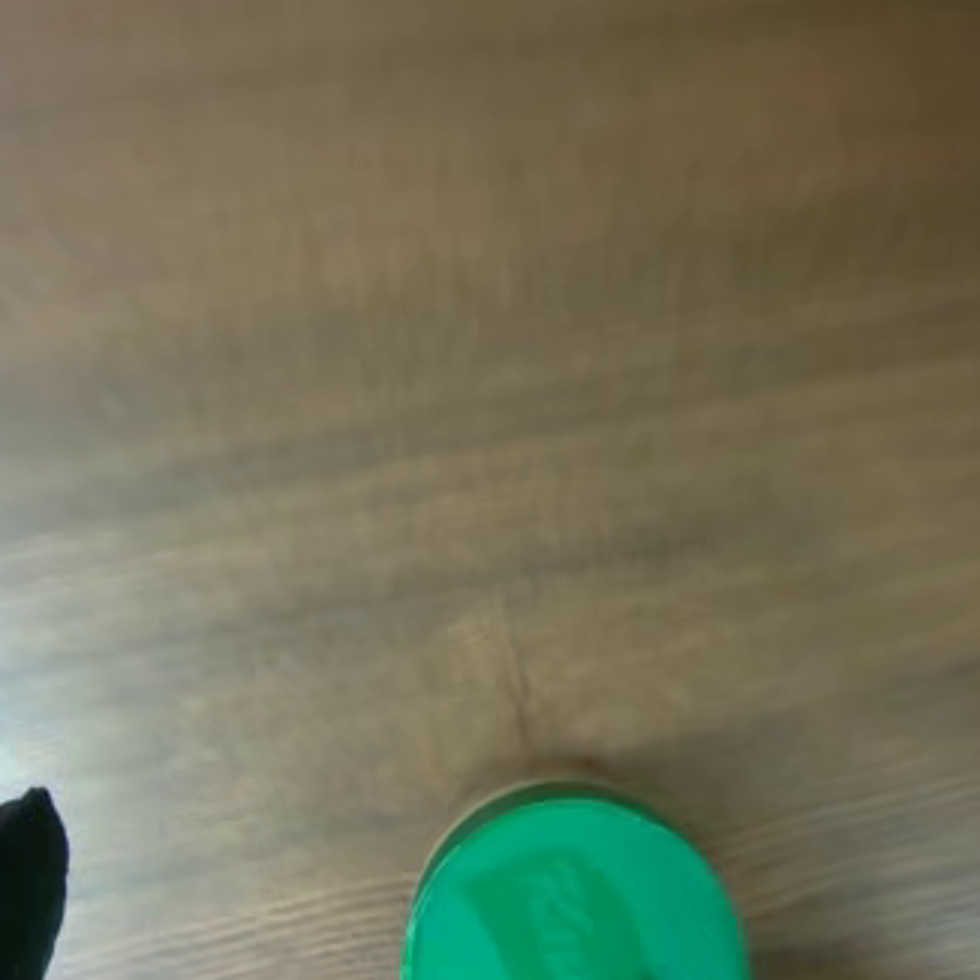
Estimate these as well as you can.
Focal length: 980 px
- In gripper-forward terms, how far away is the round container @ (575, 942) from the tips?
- 2.4in.
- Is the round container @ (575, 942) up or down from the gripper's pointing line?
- Down.
